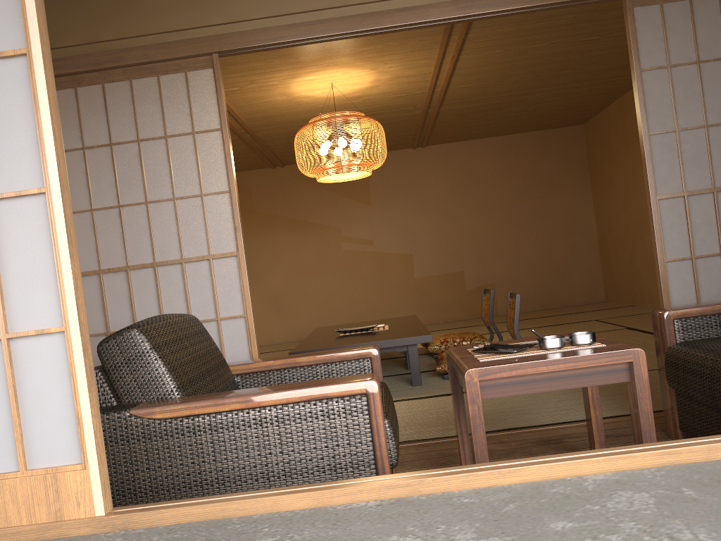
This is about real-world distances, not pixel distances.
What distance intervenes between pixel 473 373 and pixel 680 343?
3.41ft

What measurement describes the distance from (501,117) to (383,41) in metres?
3.38

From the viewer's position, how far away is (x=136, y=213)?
3.24 metres

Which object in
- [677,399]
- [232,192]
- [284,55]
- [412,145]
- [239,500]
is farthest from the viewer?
[412,145]

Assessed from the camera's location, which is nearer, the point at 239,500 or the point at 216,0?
the point at 239,500

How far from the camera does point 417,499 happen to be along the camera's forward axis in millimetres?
1217

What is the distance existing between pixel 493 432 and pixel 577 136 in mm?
6819

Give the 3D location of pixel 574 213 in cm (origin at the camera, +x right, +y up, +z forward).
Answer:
(299, 97, 874)

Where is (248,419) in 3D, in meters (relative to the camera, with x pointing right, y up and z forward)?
(-0.32, -0.39, 1.77)

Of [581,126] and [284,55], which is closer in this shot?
[284,55]

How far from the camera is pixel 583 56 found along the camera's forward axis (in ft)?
18.3

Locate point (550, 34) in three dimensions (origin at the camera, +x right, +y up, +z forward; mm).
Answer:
(1498, 1951, 4910)

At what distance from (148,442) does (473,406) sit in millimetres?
949

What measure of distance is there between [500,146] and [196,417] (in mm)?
7743

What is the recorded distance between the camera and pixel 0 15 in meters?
2.91

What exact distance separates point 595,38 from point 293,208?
4.82 meters

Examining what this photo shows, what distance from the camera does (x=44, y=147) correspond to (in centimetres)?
126

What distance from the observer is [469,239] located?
880 centimetres

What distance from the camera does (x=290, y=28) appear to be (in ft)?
9.46

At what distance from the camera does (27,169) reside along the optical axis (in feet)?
9.58

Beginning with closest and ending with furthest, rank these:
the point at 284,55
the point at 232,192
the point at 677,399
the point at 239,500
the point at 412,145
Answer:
the point at 239,500 → the point at 677,399 → the point at 232,192 → the point at 284,55 → the point at 412,145

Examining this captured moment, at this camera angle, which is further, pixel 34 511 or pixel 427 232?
pixel 427 232

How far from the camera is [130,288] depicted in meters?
2.95
